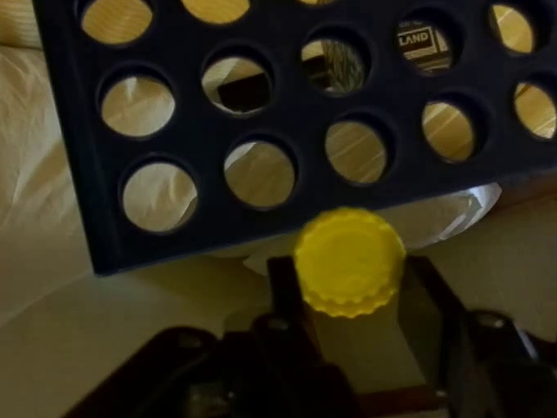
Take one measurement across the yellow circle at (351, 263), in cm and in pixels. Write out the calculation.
Real size ≈ 3.0 cm
Opposite edges: (338, 208), (364, 314)
Size in the image = sqrt((364 - 338)^2 + (314 - 208)^2) = 109 px
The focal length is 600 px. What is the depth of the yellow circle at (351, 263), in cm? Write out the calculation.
Distance = focal length * real size / size in the image = 600 * 3.0 / 109 = 16.5 cm
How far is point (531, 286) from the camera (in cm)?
190.4
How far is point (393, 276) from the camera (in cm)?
16.7
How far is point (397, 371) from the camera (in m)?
2.074
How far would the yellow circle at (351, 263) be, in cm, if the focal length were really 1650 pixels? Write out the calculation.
Distance = focal length * real size / size in the image = 1650 * 3.0 / 109 = 45.4 cm
